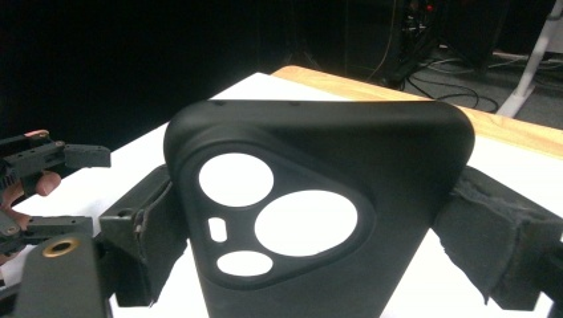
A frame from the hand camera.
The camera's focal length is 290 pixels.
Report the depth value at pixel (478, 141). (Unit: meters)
Roughly 0.371 m from the viewpoint.
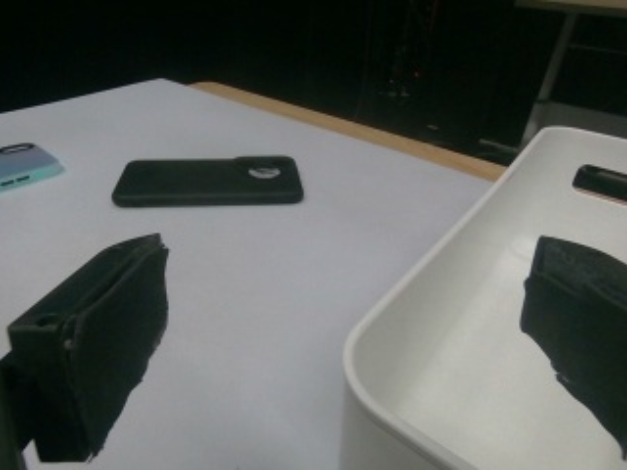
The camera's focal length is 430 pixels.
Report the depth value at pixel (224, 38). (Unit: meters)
Roughly 1.559 m from the viewpoint.
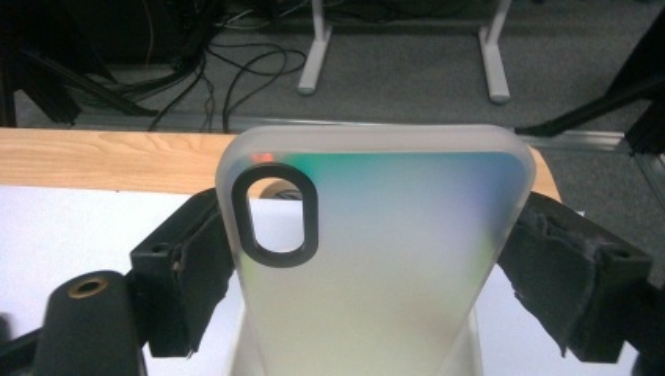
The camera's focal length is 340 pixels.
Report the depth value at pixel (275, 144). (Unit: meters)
Roughly 0.064 m from the viewpoint.
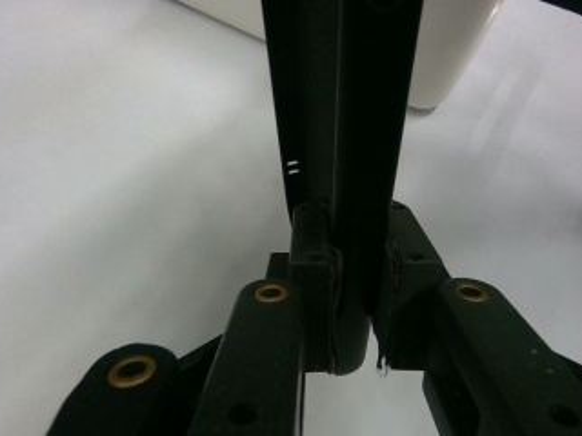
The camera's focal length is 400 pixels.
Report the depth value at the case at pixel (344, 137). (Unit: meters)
Roughly 0.071 m from the viewpoint.
